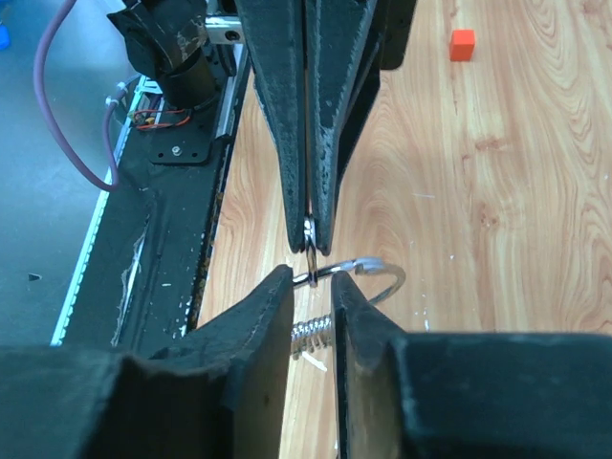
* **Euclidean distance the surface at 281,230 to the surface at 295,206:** 29.5 cm
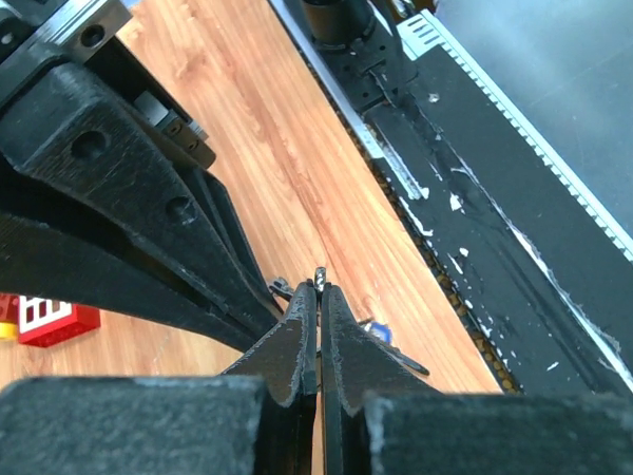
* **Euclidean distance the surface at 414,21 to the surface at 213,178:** 37.0 cm
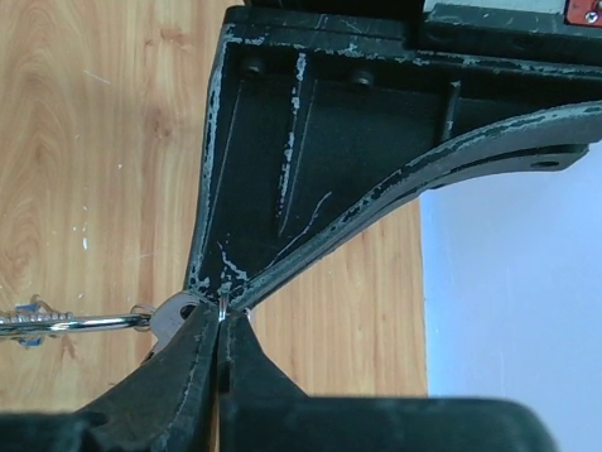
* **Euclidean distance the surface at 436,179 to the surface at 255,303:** 6.1 cm
